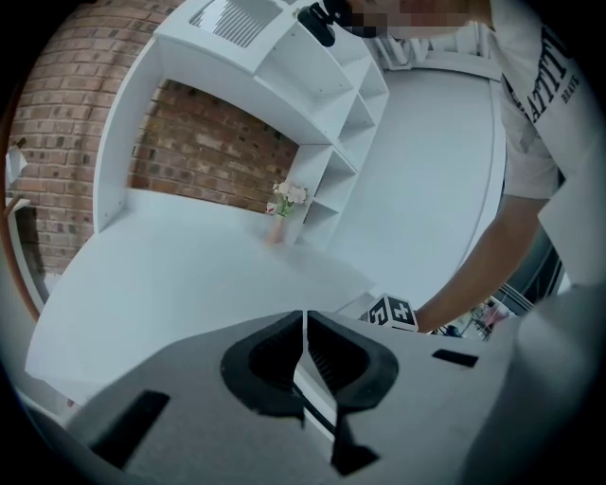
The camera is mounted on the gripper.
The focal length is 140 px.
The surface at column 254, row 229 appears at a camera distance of 28 inches.
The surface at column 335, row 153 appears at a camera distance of 23 inches.
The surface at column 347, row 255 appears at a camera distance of 44 inches.
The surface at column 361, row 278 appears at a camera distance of 27 inches.
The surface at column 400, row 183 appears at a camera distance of 34 inches.
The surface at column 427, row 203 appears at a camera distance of 29 inches.
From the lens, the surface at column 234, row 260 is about 15 inches away.
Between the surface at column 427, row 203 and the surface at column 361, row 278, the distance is 26 inches.
